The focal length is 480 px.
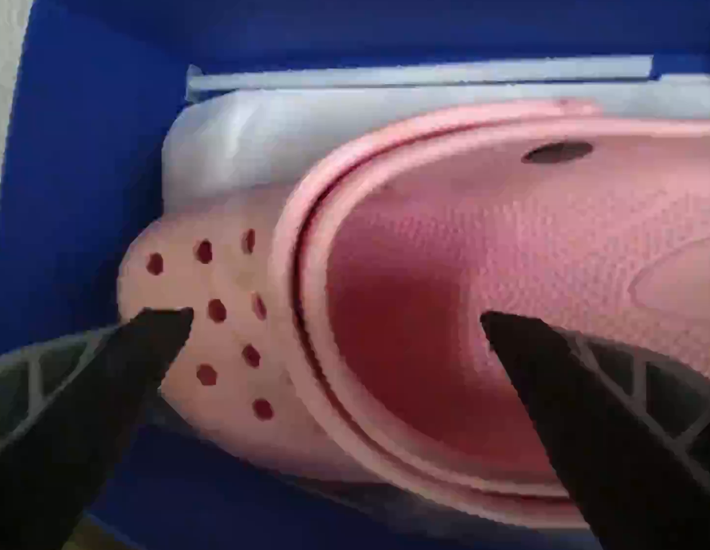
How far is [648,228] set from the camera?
125 millimetres

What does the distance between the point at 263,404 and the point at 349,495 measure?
1.59 inches

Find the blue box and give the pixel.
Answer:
[96,133]

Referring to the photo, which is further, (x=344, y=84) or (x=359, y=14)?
(x=344, y=84)

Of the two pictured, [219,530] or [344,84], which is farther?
[344,84]

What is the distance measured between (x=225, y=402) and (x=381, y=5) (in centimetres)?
13.3

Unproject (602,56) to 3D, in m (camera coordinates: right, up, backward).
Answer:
(0.082, 0.070, -0.143)

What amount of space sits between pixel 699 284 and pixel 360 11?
125mm

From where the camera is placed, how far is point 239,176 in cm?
19.5

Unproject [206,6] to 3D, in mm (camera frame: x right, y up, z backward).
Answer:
(-48, 86, -139)

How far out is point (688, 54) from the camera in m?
0.132

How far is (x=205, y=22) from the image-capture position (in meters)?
0.151

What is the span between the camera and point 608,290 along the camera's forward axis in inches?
5.23

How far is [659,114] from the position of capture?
0.138m

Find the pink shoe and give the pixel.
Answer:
(562, 288)

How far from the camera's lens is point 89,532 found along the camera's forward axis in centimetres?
15.5

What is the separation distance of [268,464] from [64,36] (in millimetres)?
166

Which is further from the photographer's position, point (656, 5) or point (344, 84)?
point (344, 84)

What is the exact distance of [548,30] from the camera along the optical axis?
0.429ft
